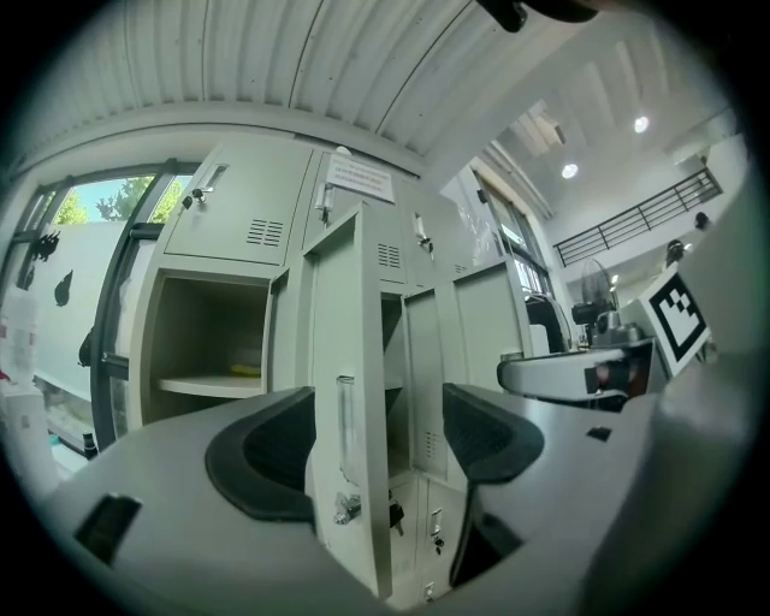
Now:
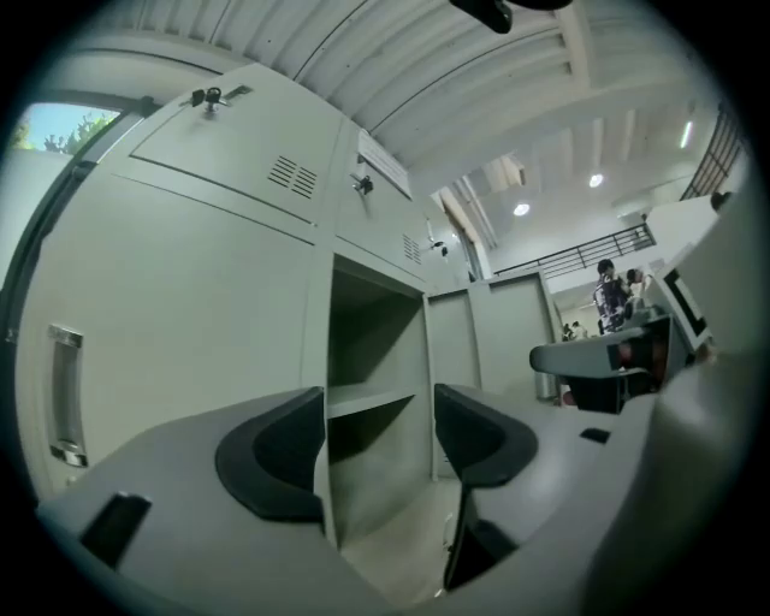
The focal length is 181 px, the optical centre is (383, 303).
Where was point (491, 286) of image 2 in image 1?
[456, 284]
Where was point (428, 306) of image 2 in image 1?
[405, 307]
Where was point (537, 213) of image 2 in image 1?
[588, 173]
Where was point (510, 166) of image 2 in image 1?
[544, 125]
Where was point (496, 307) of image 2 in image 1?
[462, 306]
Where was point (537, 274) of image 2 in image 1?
[505, 264]
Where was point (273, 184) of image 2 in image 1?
[250, 245]
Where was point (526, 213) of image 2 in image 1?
[575, 174]
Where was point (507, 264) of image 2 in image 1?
[566, 234]
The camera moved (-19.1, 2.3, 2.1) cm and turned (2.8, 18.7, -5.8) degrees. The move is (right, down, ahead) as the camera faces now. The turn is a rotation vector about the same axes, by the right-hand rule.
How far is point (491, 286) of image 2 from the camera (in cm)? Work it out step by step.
Same point in image 1: (456, 284)
Lens distortion: too large to triangulate
Depth by eye ≈ 34.1 cm
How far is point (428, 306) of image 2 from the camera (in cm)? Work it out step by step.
Same point in image 1: (405, 307)
Lens distortion: small
Without the rotation = (405, 307) rotated by (-2.8, -18.7, 5.8) degrees = (344, 315)
Shift in x = 344 - 428 = -84 px
Pixels from centre = 344 - 383 = -39 px
Depth = (focal length · move right - pixels from centre · move ahead) / shift = (181 · (-19.1) - (-39) · 2.1) / (-84) = (-3457.1 - (-81.9)) / (-84) = -3375.2 / (-84) = 40.2 cm
